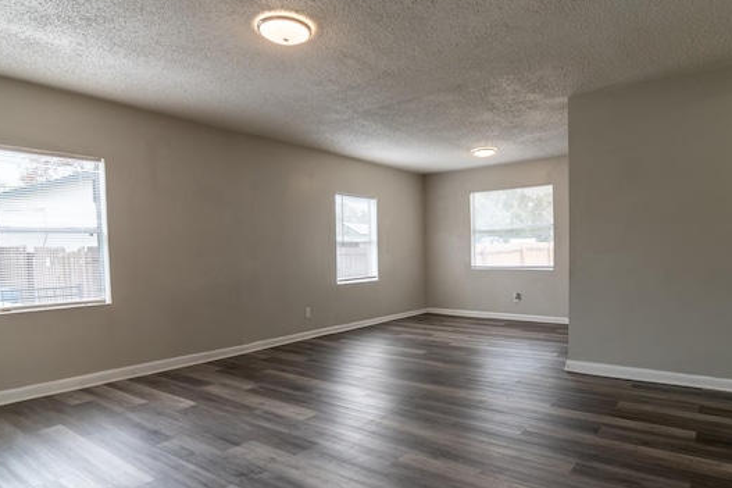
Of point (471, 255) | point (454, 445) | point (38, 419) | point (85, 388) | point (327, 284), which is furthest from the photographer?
point (471, 255)

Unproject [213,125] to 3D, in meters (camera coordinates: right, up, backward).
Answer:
(-1.71, 1.32, -5.16)

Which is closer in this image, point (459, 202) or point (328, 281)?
point (328, 281)

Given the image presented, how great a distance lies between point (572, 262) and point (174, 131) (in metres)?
4.28

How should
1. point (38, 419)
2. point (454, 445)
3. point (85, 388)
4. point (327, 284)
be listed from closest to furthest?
point (454, 445) < point (38, 419) < point (85, 388) < point (327, 284)

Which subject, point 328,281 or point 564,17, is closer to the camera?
point 564,17

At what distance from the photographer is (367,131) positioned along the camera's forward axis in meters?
5.36

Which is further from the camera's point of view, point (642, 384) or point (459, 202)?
point (459, 202)

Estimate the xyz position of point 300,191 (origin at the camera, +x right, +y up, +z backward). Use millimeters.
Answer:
(-879, 714, -6148)

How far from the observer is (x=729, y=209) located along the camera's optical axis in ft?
11.0

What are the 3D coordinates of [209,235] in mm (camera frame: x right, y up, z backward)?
(-1753, 84, -5089)

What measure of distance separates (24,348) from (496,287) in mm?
6240

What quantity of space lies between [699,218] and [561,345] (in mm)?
2192

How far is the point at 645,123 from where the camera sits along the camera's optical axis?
12.2 feet

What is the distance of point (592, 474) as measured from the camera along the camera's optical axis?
84.5 inches

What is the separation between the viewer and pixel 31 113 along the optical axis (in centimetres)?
392

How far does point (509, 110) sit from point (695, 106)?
1.61m

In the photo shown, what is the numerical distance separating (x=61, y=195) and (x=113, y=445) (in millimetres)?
2389

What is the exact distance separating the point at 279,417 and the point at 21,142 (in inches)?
122

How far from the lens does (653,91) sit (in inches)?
145

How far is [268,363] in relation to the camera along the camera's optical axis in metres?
4.75

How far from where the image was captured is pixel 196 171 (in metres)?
5.02

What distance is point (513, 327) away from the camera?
21.1 ft
